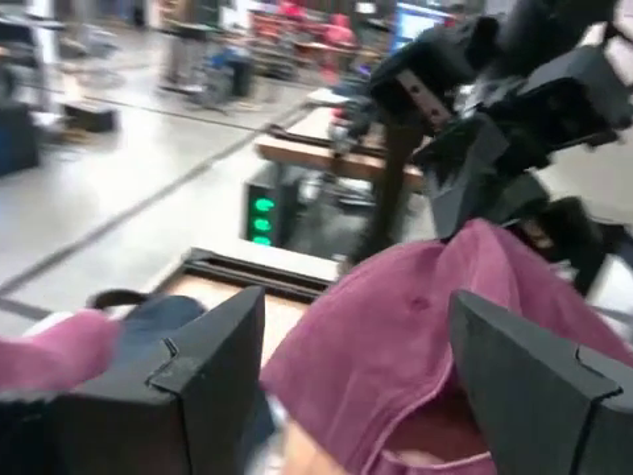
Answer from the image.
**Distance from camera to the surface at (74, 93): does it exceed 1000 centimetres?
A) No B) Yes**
A

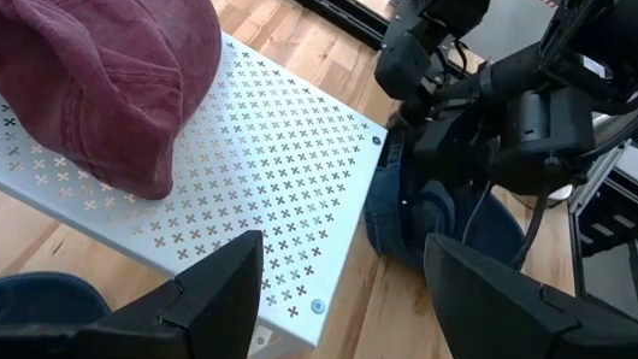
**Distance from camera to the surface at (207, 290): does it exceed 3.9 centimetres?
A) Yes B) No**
A

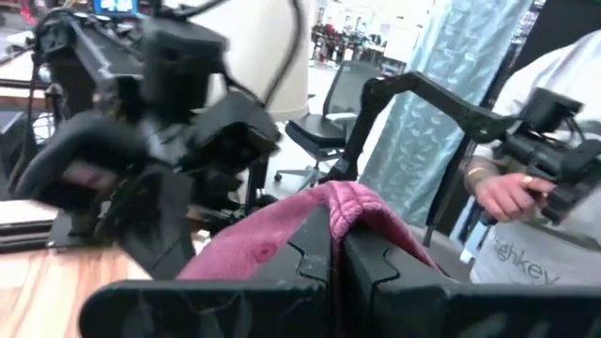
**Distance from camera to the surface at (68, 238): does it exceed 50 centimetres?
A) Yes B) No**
A

